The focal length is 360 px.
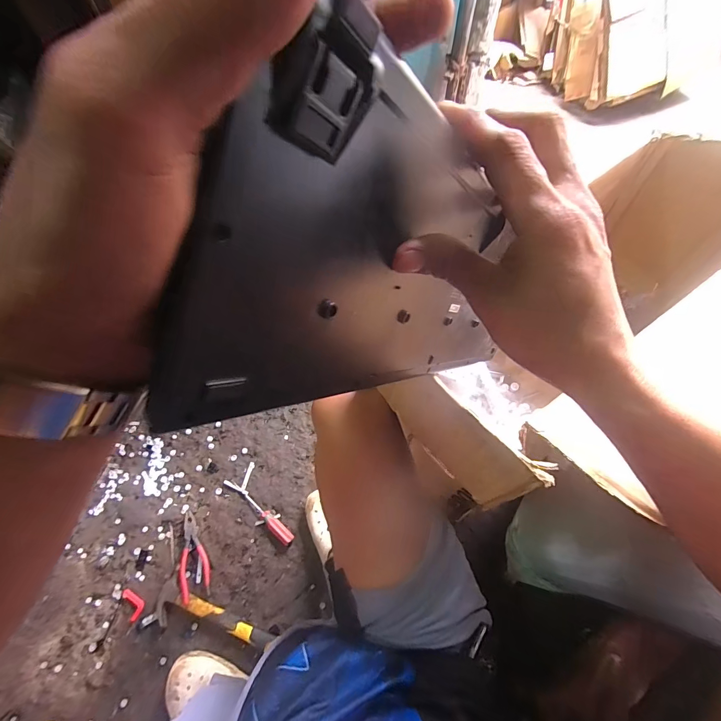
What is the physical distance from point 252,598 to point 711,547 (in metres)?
0.751

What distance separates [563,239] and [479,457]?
0.232 meters

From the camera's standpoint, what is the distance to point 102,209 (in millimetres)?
85

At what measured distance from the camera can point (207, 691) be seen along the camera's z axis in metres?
0.472

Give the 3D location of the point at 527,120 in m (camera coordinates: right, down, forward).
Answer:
(0.082, -0.118, 0.176)

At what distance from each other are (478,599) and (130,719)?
677 millimetres

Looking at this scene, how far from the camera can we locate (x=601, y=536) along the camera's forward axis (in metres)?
0.483

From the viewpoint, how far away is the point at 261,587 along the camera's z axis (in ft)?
2.354

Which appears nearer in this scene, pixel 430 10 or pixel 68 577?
pixel 430 10

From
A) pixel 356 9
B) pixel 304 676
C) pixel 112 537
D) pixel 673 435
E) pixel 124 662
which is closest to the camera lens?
pixel 356 9

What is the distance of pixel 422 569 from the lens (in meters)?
0.405

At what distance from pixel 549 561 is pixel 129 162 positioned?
76.3cm

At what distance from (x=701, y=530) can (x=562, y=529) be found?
445 millimetres

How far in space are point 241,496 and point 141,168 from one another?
82.9cm

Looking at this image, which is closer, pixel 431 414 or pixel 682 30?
pixel 431 414

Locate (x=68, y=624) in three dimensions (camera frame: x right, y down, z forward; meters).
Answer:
(-0.561, 0.507, 0.686)

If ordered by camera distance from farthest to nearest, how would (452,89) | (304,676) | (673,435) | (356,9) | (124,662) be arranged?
1. (452,89)
2. (124,662)
3. (304,676)
4. (673,435)
5. (356,9)

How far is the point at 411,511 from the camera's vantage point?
0.418 m

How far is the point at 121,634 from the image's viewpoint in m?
0.680

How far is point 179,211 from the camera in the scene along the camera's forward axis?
9.6cm

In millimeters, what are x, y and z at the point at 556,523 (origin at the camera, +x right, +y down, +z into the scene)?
(332, 274, 603)

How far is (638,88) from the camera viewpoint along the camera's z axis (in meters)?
1.456
